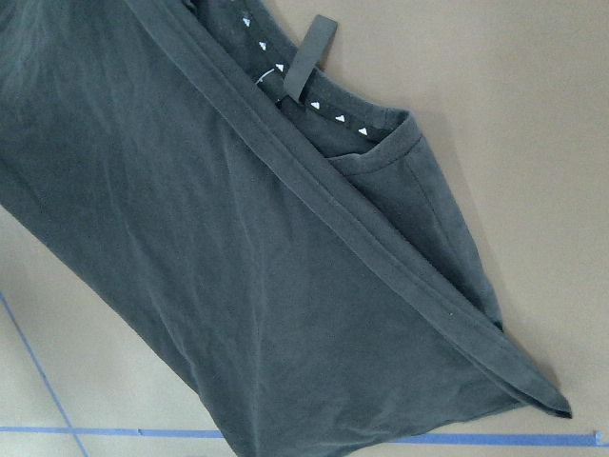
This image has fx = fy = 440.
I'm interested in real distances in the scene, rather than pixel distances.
Question: Please estimate how far the spot at (278, 214) lies from the spot at (22, 363).
Answer: 20.5 in

Question: The spot at (446, 135) and the spot at (69, 217): which is further from the camera?
Answer: the spot at (69, 217)

Question: From the viewpoint of this shot, is the spot at (27, 268) under 30 in away? (yes/no)
Answer: yes

Question: Looking at this photo, would you say the spot at (432, 372) is nearer to the camera than the spot at (17, 88)? (yes/no)
Answer: yes

Question: Tell me the distance from the viewpoint to the spot at (22, 363).
Answer: 24.6 in

Question: Between the spot at (446, 135) and the spot at (432, 372), what's the distance?
Answer: 6.9 in

